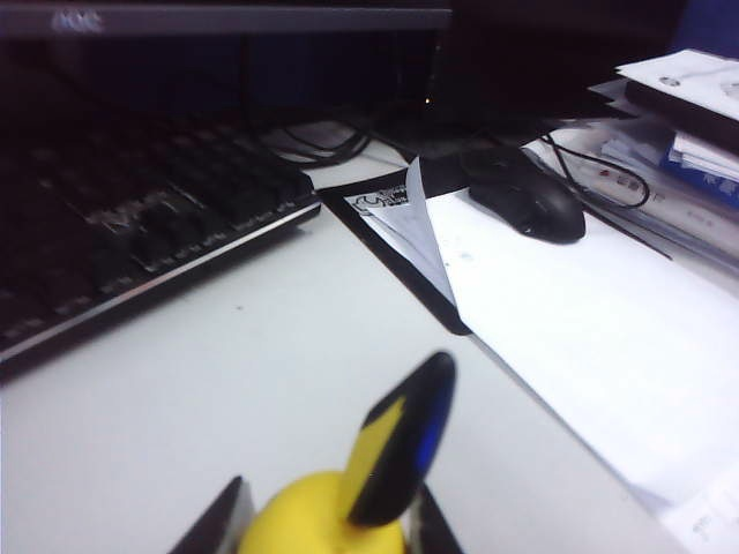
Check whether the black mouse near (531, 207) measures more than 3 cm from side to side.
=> yes
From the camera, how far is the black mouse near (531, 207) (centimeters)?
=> 44.4 cm.
